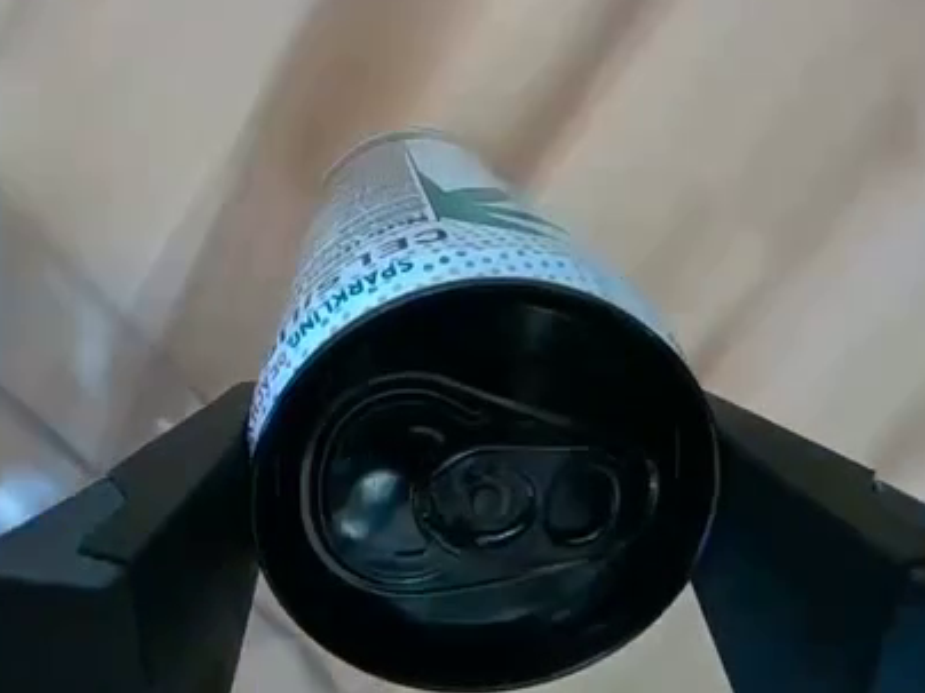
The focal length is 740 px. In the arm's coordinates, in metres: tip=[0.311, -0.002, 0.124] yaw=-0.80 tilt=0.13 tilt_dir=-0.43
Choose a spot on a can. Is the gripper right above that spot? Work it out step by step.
Can: pixel (484, 435)
Spot straight below the gripper: (478, 420)
Offset right in the image ≈ -0.005 m
Offset up in the image ≈ 0.012 m, ignoring height (the point only appears below the landing spot because of the viewpoint)
Image right, in the arm's axes = (cos(yaw), sin(yaw)) = (cos(-0.80), sin(-0.80)) = (0.697, -0.717)
Image up, in the arm's axes = (-sin(yaw), cos(yaw)) = (0.717, 0.697)
Move = offset right · image right + offset up · image up = -0.005 · (0.697, -0.717) + 0.012 · (0.717, 0.697) = (0.005, 0.012) m
Target = tip + move = (0.311, -0.002) + (0.005, 0.012) = (0.316, 0.010) m
Length of the move = √(0.005² + 0.012²) = 0.013 m
Lined up (within 0.02 m)? 0.013 < 0.02, so yes
